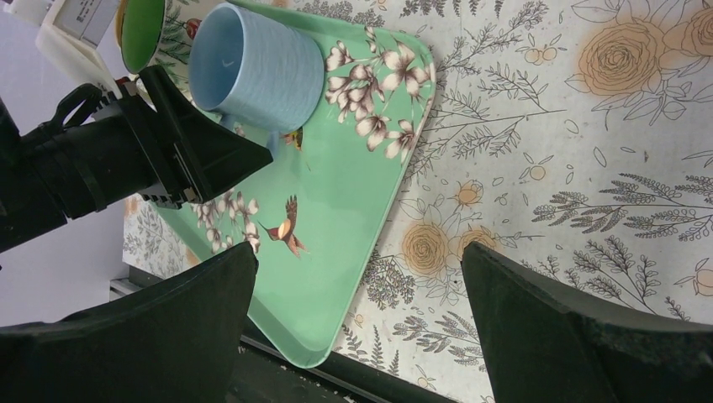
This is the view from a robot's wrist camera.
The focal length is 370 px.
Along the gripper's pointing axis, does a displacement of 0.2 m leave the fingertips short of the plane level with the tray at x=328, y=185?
No.
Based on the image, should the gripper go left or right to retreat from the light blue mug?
right
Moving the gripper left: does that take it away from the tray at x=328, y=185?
No.
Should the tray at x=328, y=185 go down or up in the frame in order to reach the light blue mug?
up
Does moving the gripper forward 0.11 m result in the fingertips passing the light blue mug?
No.
